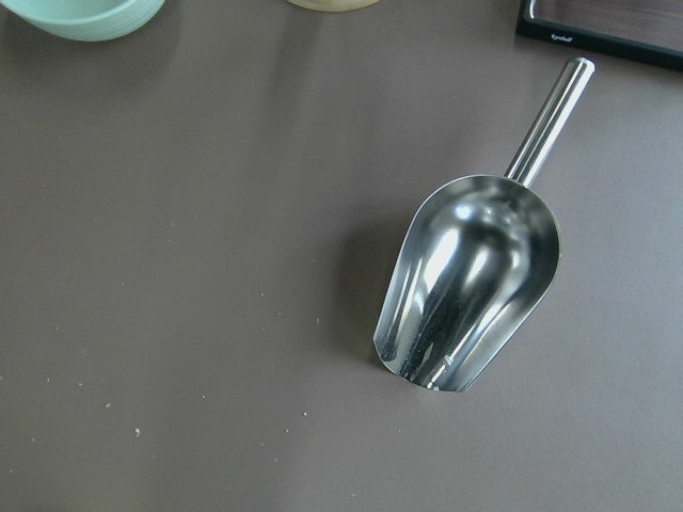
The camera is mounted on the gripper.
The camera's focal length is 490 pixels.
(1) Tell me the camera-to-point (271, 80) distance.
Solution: 37.5 cm
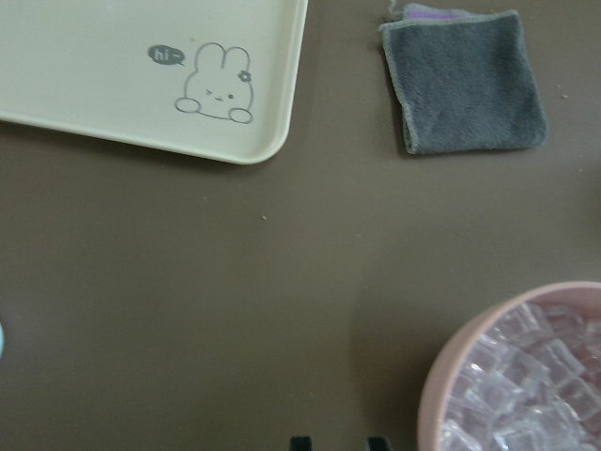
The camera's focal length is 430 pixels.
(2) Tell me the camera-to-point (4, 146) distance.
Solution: 32.0 cm
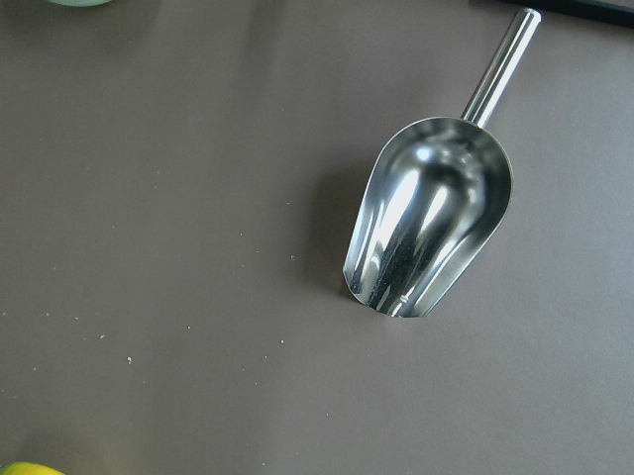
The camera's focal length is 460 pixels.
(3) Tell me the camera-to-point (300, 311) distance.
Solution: 34.2 cm
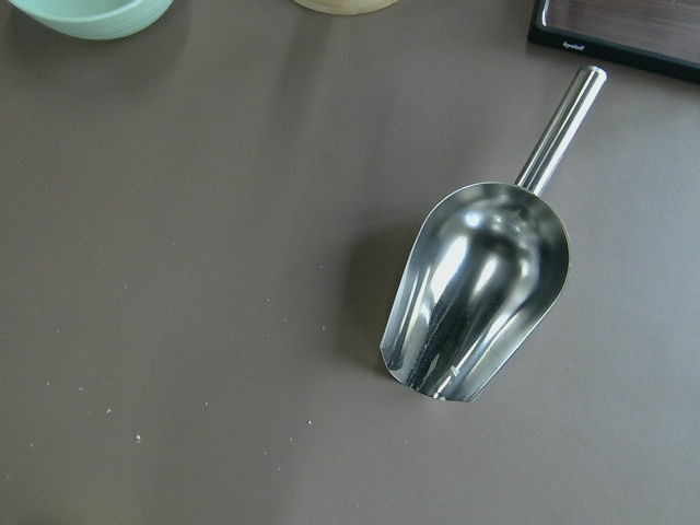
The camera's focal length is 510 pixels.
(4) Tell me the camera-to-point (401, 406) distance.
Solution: 34.0 cm
